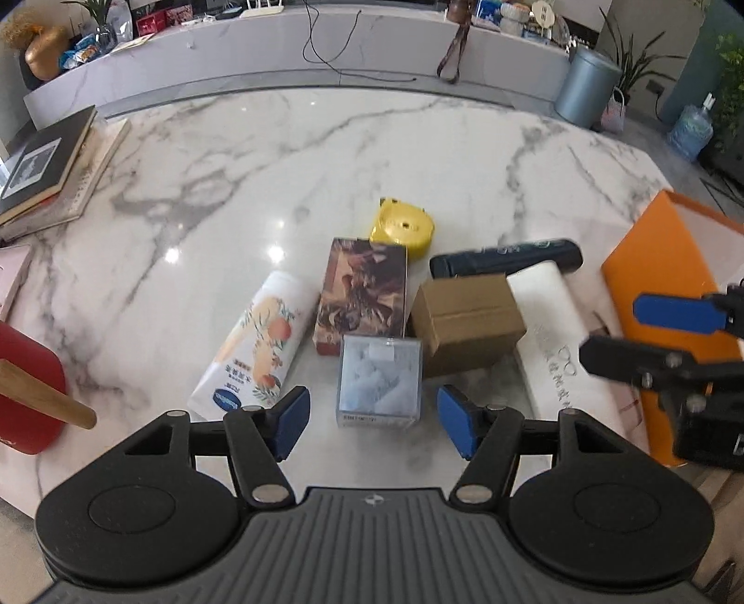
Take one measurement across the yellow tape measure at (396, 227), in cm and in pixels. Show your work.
Actual size ≈ 4.7 cm
Edges: (375, 220), (431, 240)
Size in pixels = √((431 − 375)² + (240 − 220)²) = 59 px
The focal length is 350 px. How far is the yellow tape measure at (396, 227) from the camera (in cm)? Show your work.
Depth = focal length × actual size ÷ size in pixels = 350 × 4.7 ÷ 59 = 27.9 cm
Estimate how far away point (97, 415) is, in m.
0.189
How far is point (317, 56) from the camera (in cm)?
122.9
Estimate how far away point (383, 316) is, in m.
0.221
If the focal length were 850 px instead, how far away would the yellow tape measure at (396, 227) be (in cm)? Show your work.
Depth = focal length × actual size ÷ size in pixels = 850 × 4.7 ÷ 59 = 67.7 cm
